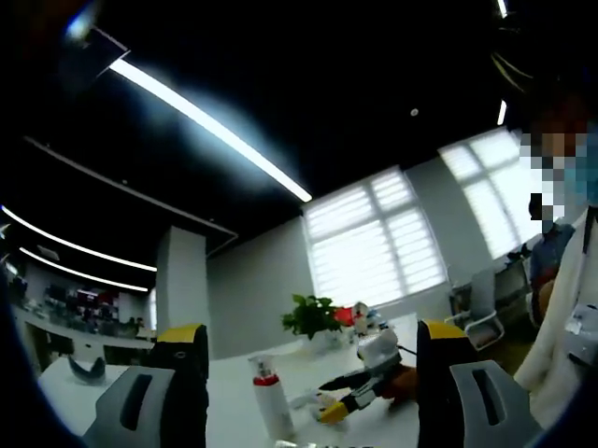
Prompt: How much further from the camera does the point at (x=458, y=197) appear to be than the point at (x=234, y=373) in centimetres?
Response: 135

Prompt: Please report the distance between the lens and the point at (x=385, y=317). Answer in centimetres.
Response: 211

Prompt: Range to the point at (x=271, y=294) in centimetres?
Response: 296

Prompt: ok so the point at (x=316, y=299) and the point at (x=405, y=379), which one is further away from the camera in this shot
Response: point at (x=316, y=299)

Prompt: Depth of the point at (x=364, y=276) from the viewer in centimetres?
Response: 243

